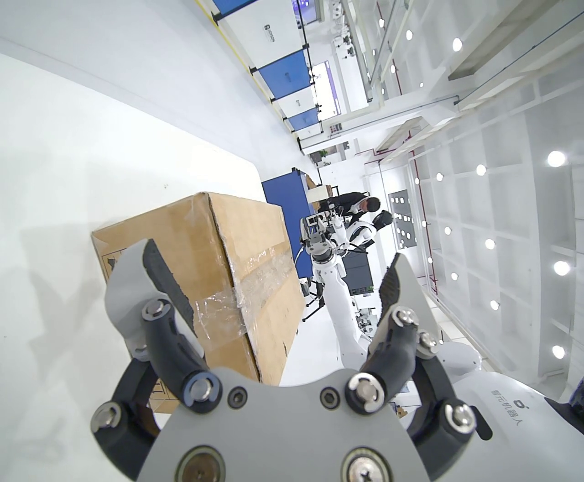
Prompt: Looking at this photo, is the point at (432, 276) or the point at (201, 275) farther from where the picture was taken?
Response: The point at (432, 276).

Prompt: How far is the point at (438, 301) away from the point at (200, 154)?
Response: 8.50 meters.

Prompt: Based on this photo, what's the distance between the point at (432, 276) and the point at (201, 275)?
Response: 8.56 meters.

Prompt: How far back from the lens is the point at (438, 301)?
Response: 6.92 meters.

Prompt: How far away from the viewer does the point at (200, 154) sit?
Response: 0.53 meters.

Prompt: Which is more close to camera, the point at (500, 212) or the point at (300, 138)?
Response: The point at (500, 212).

